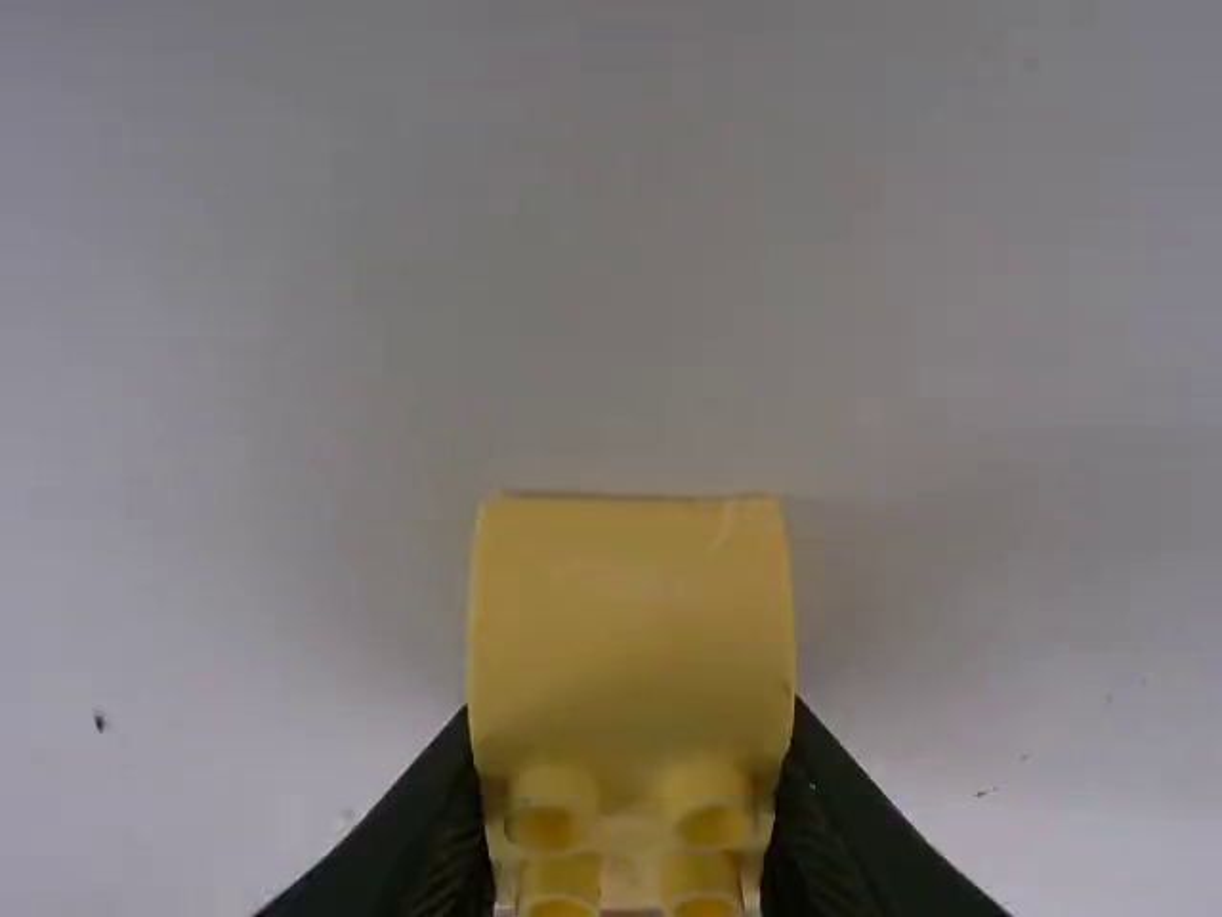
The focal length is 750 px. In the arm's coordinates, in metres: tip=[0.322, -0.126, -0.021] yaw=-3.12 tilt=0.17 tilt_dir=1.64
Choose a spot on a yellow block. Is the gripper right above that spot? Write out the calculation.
Yellow block: pixel (631, 633)
Spot straight below the gripper: (631, 736)
Gap right in the image ≈ 0.001 m
Gap up in the image ≈ 0.027 m
Image right, in the arm's axes = (cos(yaw), sin(yaw)) = (cos(-3.12), sin(-3.12)) = (-1.000, -0.022)
Image up, in the arm's axes = (-sin(yaw), cos(yaw)) = (0.022, -1.000)
Move = gap right × image right + gap up × image up = 0.001 × (-1.000, -0.022) + 0.027 × (0.022, -1.000) = (0.000, -0.027) m
Goal = tip + move = (0.322, -0.126) + (0.000, -0.027) = (0.322, -0.153) m
Distance to move = √(0.000² + (-0.027)²) = 0.027 m
Lined up (within 0.02 m)? 0.027 ≥ 0.02, so no
